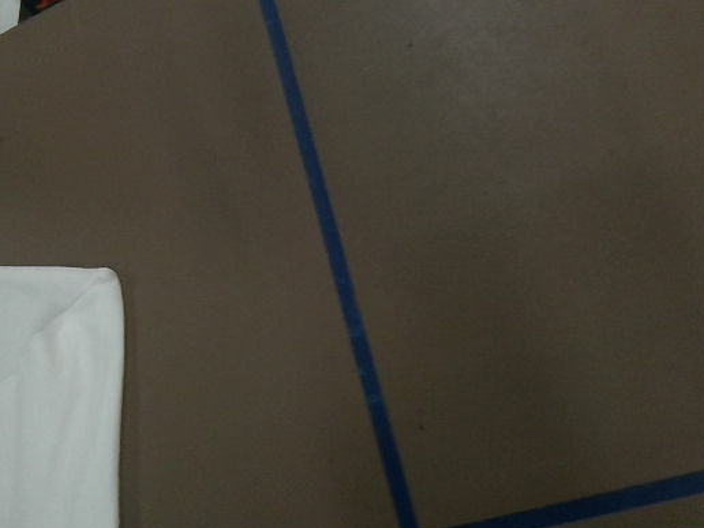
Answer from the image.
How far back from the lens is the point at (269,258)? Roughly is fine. 15 inches
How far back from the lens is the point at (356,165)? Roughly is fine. 15 inches
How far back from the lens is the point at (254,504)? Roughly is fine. 14 inches
